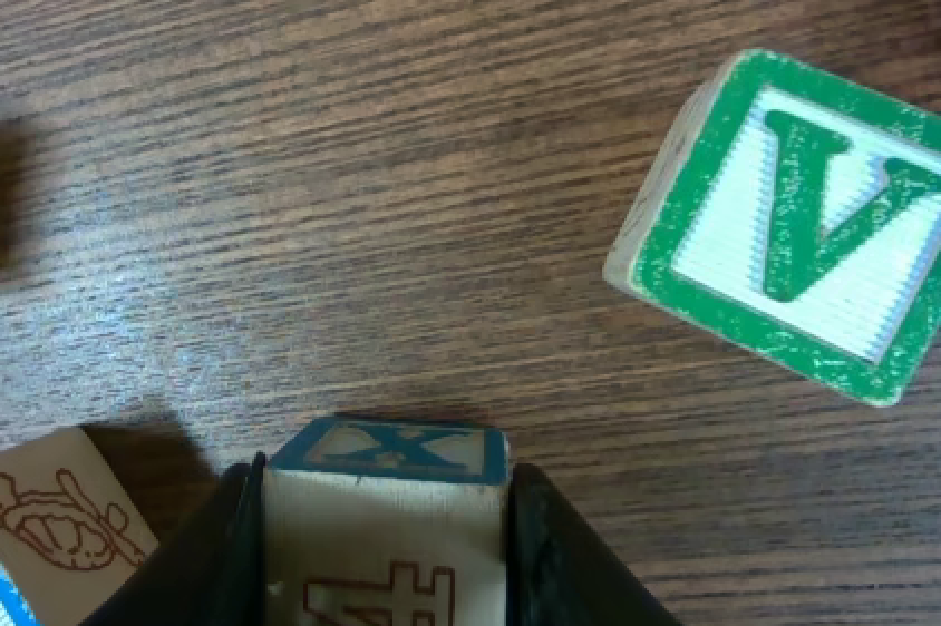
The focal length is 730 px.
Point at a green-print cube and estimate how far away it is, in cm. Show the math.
Position in the image: (817, 210)
Endpoints: (751, 348), (871, 92)
Size in pixels = √((871 − 751)² + (348 − 92)²) = 283 px
Real size ≈ 3.0 cm
Distance = focal length × real size / size in pixels = 730 × 3.0 / 283 = 7.7 cm
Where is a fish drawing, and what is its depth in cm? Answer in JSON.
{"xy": [76, 538], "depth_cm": 10.9}
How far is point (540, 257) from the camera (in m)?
0.112
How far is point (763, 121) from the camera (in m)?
0.077
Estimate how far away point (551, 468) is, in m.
0.111
